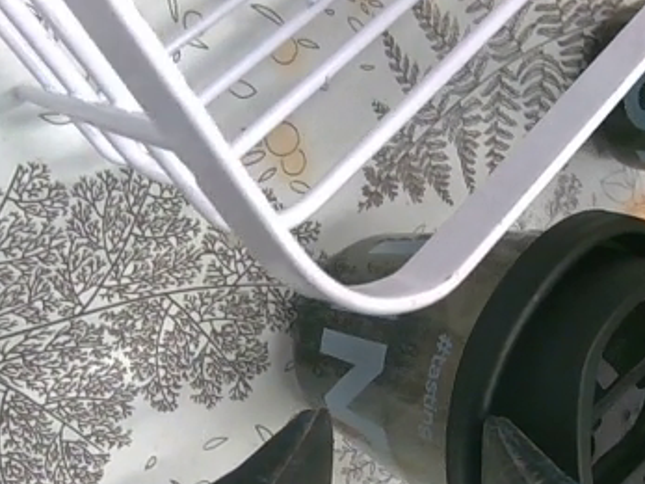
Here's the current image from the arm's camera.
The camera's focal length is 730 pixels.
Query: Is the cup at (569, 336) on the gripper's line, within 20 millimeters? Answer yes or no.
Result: no
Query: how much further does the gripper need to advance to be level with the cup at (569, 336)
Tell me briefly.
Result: About 11 millimeters along the axis.
